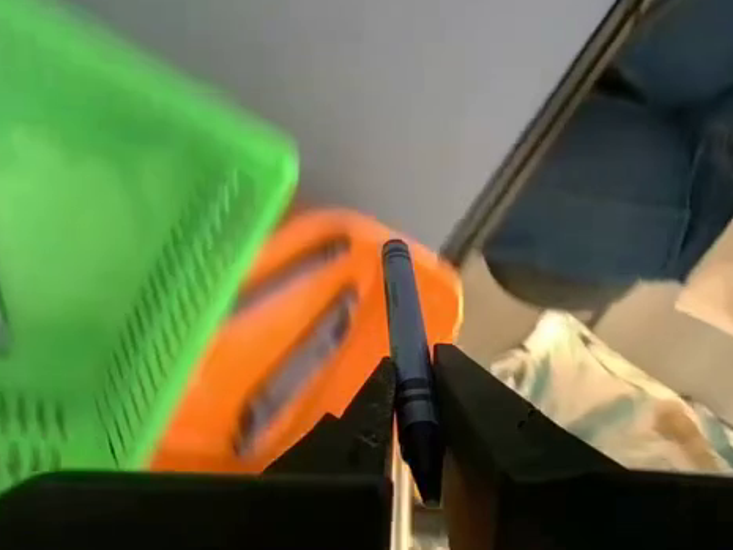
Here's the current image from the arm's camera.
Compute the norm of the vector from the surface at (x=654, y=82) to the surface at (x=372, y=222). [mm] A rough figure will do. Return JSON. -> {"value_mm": 507}
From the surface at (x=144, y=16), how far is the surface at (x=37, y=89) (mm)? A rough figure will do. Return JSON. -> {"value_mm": 43}
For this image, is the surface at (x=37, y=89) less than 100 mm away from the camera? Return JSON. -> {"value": false}
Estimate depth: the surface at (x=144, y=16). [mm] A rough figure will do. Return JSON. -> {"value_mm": 170}
